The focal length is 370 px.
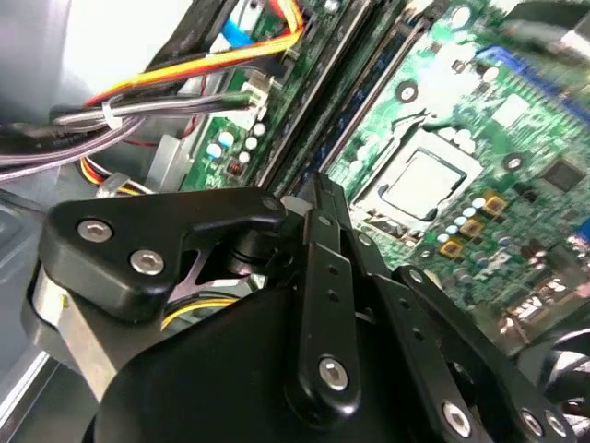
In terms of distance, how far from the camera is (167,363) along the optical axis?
6.1cm

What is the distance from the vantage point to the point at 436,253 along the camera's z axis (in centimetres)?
23.8

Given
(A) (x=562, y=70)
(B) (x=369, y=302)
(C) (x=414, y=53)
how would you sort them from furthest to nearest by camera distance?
(C) (x=414, y=53)
(A) (x=562, y=70)
(B) (x=369, y=302)

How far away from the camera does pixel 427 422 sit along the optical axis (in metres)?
0.064

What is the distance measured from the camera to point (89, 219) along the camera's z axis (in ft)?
0.252

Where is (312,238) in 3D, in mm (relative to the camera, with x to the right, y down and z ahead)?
(5, 6, 108)

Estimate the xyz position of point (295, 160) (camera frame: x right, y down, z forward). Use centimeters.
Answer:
(0.1, -3.2, 20.1)

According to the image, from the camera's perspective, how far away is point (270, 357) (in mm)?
71

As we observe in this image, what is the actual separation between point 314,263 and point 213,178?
13.6 cm

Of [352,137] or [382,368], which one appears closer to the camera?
[382,368]

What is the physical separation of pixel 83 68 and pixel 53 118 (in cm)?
8.3

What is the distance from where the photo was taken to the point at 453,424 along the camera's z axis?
6.4 cm

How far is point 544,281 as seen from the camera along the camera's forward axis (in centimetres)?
24.4

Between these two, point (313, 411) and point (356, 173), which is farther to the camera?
point (356, 173)

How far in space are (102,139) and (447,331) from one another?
0.143m

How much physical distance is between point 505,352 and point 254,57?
0.236 metres

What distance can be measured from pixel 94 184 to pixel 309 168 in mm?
112

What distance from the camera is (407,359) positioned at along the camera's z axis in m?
0.076

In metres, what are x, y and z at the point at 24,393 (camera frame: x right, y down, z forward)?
(-0.121, 0.079, 0.162)

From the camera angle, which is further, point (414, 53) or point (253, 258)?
point (414, 53)

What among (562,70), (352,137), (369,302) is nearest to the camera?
(369,302)

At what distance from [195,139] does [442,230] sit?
0.158 metres

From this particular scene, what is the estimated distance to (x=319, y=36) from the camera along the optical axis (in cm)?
16.9
